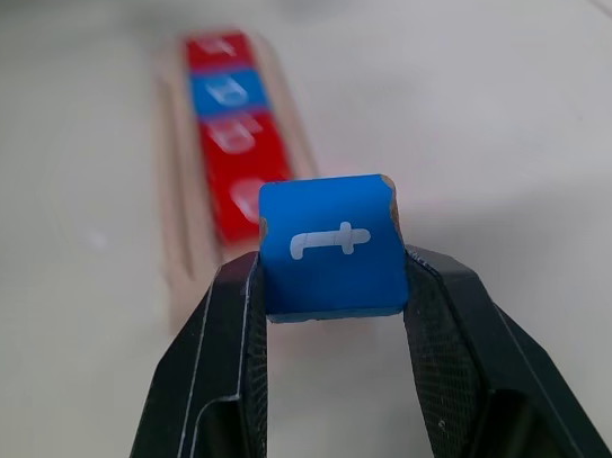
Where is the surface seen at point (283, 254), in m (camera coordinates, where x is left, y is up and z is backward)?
(0.005, -0.006, -0.096)

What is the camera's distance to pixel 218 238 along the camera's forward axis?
15.8 cm

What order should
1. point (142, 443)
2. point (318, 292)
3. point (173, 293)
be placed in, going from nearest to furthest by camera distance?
1. point (142, 443)
2. point (318, 292)
3. point (173, 293)

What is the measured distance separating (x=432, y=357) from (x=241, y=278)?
3.6 centimetres

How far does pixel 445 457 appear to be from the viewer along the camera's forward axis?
0.070 m

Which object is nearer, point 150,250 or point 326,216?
point 326,216

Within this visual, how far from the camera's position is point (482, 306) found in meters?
0.069

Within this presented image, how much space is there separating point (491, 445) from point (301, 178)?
0.129 metres

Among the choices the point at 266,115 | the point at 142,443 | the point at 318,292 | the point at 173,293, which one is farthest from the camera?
the point at 266,115

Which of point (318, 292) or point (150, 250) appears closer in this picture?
point (318, 292)

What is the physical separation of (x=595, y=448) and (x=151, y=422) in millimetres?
57

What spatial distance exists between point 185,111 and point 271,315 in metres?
0.134

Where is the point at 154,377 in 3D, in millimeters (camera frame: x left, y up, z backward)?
(21, -21, -62)

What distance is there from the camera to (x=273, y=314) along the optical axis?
0.303ft

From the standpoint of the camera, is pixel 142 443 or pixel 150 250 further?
pixel 150 250

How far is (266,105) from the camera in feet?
0.635

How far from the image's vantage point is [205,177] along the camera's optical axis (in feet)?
0.572

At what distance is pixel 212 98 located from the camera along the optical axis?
194mm

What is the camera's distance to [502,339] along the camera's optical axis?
0.064 m

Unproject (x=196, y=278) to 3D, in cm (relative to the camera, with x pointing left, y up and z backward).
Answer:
(3.7, -1.7, -14.7)

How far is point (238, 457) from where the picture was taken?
0.202 feet

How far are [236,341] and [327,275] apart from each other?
33mm

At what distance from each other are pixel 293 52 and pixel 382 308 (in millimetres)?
172
